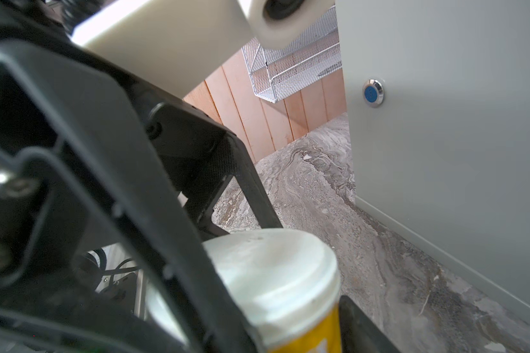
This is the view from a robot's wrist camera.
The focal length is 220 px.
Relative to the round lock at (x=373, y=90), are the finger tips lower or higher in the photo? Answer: Lower.
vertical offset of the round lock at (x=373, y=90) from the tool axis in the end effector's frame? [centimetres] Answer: 7.0 centimetres up.
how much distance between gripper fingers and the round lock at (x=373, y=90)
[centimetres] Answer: Roughly 21.5 centimetres.
